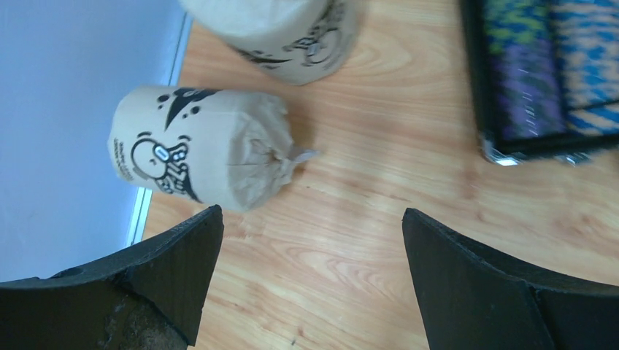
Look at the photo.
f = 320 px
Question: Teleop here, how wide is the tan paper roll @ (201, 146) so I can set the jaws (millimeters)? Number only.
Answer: 91

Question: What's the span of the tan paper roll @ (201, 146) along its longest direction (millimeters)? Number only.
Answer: 153

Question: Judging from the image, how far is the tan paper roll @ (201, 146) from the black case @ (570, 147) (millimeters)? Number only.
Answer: 265

